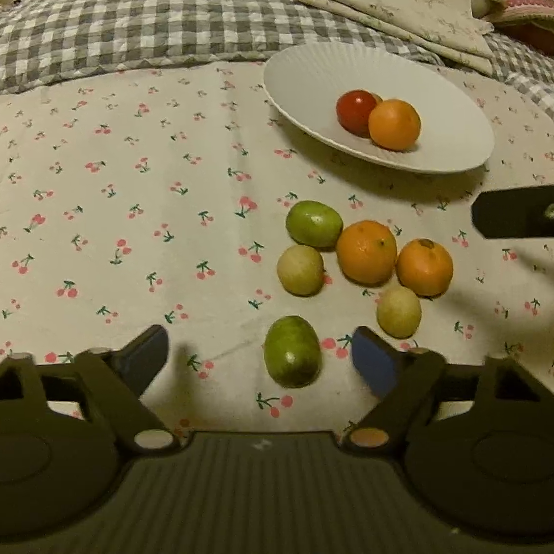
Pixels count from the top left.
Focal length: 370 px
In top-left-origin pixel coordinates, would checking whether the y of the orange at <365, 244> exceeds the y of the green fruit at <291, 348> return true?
no
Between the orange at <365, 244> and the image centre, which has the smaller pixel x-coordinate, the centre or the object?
the centre
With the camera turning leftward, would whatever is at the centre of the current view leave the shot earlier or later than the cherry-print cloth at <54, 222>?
earlier
